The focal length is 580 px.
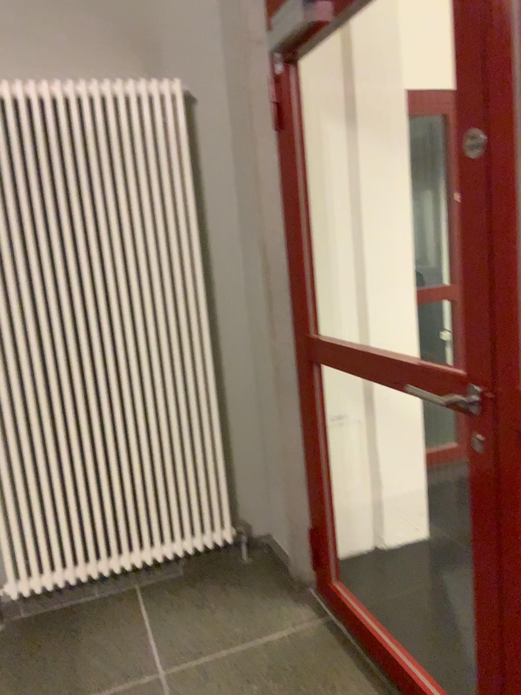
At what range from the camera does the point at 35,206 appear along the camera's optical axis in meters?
2.21

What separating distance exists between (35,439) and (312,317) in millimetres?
1205

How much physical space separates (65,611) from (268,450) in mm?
1091

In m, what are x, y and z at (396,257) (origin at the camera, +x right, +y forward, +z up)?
(0.60, 2.51, 0.36)

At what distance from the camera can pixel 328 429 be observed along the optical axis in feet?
8.34

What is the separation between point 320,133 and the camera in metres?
2.37

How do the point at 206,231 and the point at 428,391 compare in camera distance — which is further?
the point at 206,231

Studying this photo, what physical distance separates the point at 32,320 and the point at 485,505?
5.79 feet

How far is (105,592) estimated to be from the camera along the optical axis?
8.24 feet

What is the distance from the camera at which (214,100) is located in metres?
2.46

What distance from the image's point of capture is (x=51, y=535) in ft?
7.83

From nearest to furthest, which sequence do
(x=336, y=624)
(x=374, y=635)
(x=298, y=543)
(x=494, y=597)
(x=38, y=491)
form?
(x=494, y=597), (x=374, y=635), (x=336, y=624), (x=38, y=491), (x=298, y=543)

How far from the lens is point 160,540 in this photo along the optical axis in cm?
255

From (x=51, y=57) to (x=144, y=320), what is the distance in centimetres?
108

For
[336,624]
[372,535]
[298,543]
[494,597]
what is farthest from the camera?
[372,535]

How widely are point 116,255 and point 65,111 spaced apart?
0.57 m

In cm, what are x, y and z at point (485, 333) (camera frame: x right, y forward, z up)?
(48, 123, 1)

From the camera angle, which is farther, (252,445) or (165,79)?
(252,445)

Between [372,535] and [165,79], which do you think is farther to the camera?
[372,535]

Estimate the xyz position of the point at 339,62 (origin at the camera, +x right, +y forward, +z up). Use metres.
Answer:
(0.32, 2.31, 1.11)

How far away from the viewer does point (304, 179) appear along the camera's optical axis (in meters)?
2.10

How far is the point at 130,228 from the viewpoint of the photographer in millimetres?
2338

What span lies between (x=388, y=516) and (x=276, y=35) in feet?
6.75
